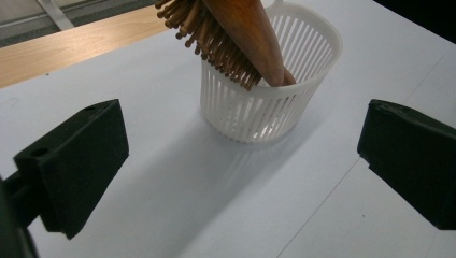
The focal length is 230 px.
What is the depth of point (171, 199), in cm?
20.6
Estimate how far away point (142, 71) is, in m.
0.29
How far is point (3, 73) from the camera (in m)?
0.28
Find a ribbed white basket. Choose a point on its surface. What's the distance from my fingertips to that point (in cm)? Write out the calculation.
Where the fingertips would meet: pixel (238, 119), depth ≈ 10.8 cm
Ribbed white basket: pixel (254, 115), depth ≈ 20.8 cm
Ahead = object depth - fingertip depth = 20.8 - 10.8 = 10.0 cm
Right of the fingertips ≈ 1.9 cm
Down from the fingertips ≈ -0.8 cm
Distance = sqrt(ahead^2 + right^2 + down^2) = sqrt(10.0^2 + 1.9^2 + (-0.8)^2) = 10.2 cm
